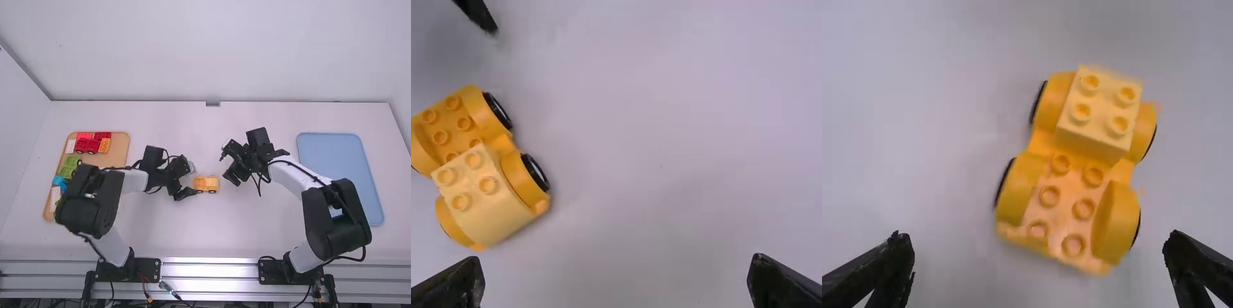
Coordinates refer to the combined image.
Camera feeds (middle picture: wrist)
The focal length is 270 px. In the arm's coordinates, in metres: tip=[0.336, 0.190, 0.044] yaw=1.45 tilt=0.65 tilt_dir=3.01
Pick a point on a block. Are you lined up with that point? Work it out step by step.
Block: at (477, 188)
Spot straight below the gripper: (616, 249)
Error right in the image: about -0.072 m
Error up in the image: about 0.035 m
Image right, in the arm's axes = (cos(yaw), sin(yaw)) = (cos(1.45), sin(1.45)) = (0.121, 0.993)
Image up, in the arm's axes = (-sin(yaw), cos(yaw)) = (-0.993, 0.121)
Move = error right * image right + error up * image up = -0.072 * (0.121, 0.993) + 0.035 * (-0.993, 0.121) = (-0.043, -0.067) m
New position = tip + move = (0.336, 0.190) + (-0.043, -0.067) = (0.293, 0.123) m
Distance to move = sqrt((-0.043)^2 + (-0.067)^2) = 0.080 m
Lined up (within 0.02 m)? 0.080 >= 0.02, so no
